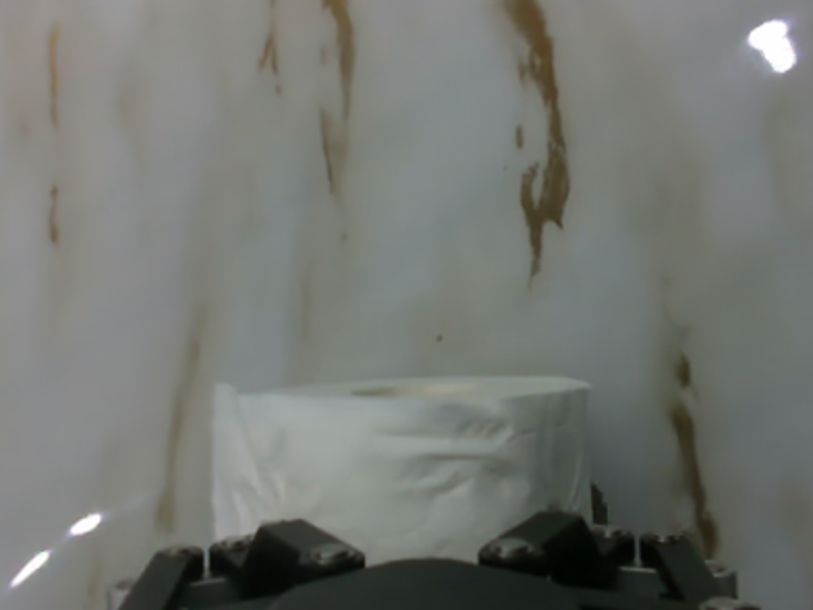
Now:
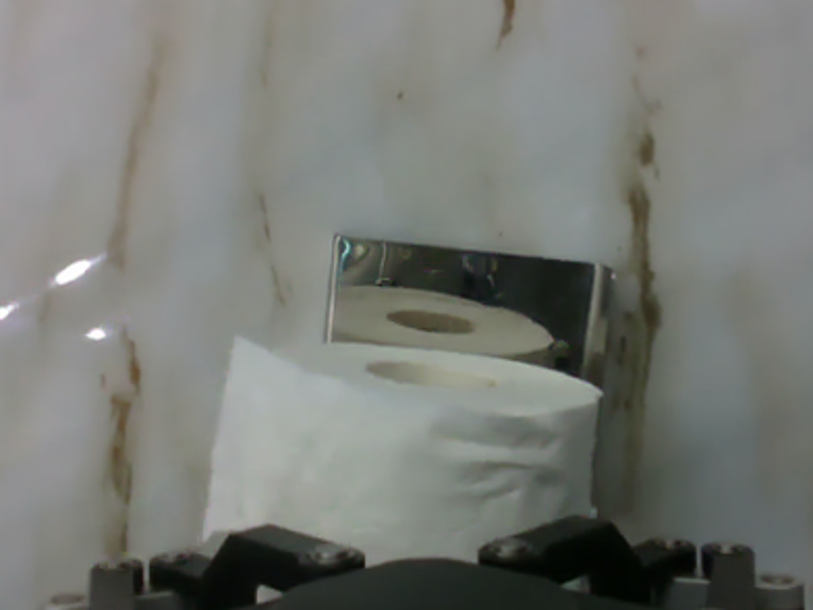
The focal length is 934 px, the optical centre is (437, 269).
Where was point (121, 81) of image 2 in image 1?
[161, 348]
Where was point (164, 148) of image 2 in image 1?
[208, 409]
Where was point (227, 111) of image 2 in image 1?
[269, 367]
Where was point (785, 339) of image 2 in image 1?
out of view
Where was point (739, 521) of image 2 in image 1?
out of view
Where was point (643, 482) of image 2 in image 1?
out of view
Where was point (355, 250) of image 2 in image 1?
hidden
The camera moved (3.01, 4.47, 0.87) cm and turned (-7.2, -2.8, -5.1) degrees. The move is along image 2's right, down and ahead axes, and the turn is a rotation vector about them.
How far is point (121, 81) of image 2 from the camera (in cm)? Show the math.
Match in image 1: (161, 348)
Lens distortion: small
Without the rotation = (161, 348) rotated by (7.2, 2.8, 5.1) degrees = (210, 208)
Parallax in y = 208 - 81 = 127 px
Pixels from centre = 208 - 269 = -61 px
Depth = (focal length * move down - pixels from centre * move ahead) / parallax = (934 * 4.47 - (-61) * 0.87) / 127 = (4174.98 - (-53.07)) / 127 = 4228.05 / 127 = 33.3 cm
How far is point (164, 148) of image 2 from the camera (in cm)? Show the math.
Match in image 1: (208, 409)
Lens distortion: small
Without the rotation = (208, 409) rotated by (7.2, 2.8, 5.1) degrees = (252, 271)
Parallax in y = 271 - 148 = 123 px
Pixels from centre = 271 - 269 = 2 px
Depth = (focal length * move down - pixels from centre * move ahead) / parallax = (934 * 4.47 - 2 * 0.87) / 123 = (4174.98 - 1.74) / 123 = 4173.24 / 123 = 33.9 cm
